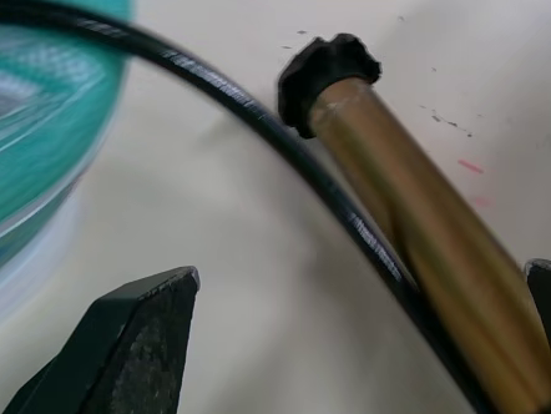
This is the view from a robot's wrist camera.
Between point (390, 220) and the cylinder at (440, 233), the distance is 2 centimetres.
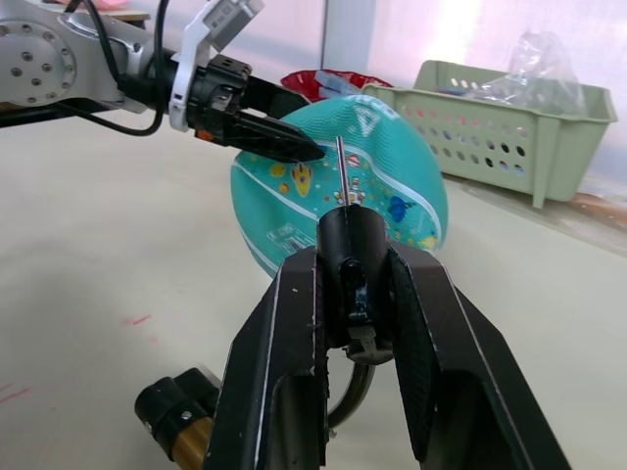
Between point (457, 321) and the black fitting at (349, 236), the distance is 3 centimetres.
